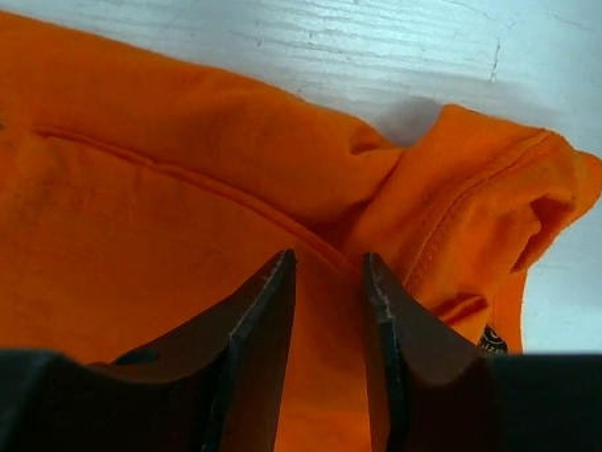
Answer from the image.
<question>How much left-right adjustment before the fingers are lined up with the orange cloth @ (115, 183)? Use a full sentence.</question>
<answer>The side-to-side move that centers the gripper on the orange cloth is 0.064 m to the left.</answer>
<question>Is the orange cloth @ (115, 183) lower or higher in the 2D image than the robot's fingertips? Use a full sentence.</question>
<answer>The orange cloth @ (115, 183) is higher in the 2D image.</answer>
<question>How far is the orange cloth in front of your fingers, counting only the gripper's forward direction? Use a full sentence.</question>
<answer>The approach depth from the fingertips to the orange cloth is about 0.021 m.</answer>
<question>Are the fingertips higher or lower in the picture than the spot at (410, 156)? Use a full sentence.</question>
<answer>In the picture, the fingertips appear lower than the spot at (410, 156).</answer>
